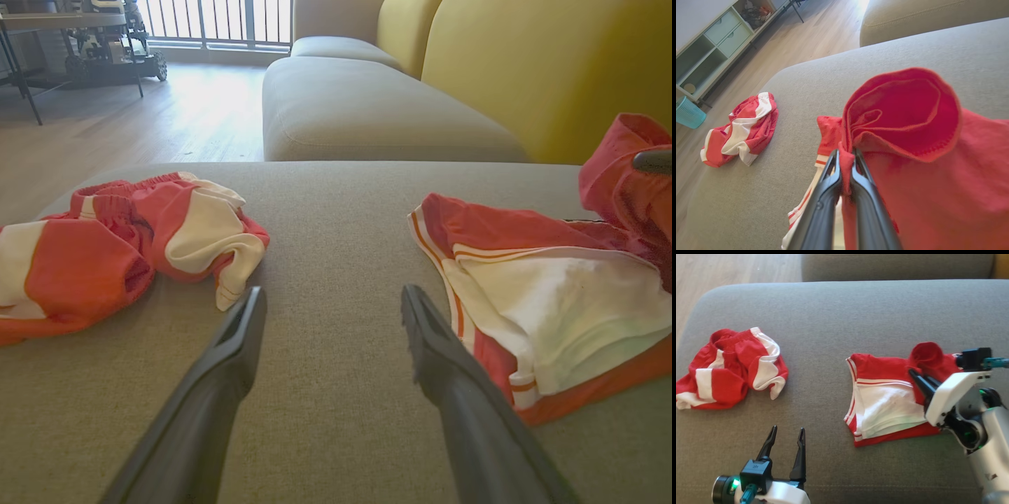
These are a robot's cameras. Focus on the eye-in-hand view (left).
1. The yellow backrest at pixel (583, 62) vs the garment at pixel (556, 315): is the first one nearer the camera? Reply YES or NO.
NO.
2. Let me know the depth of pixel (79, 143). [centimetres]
About 151.9 cm.
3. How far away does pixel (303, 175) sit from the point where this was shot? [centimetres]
About 42.8 cm.
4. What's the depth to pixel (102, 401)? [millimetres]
About 181 mm.
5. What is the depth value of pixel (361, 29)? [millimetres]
About 2590 mm.
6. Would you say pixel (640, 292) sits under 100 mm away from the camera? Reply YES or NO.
NO.
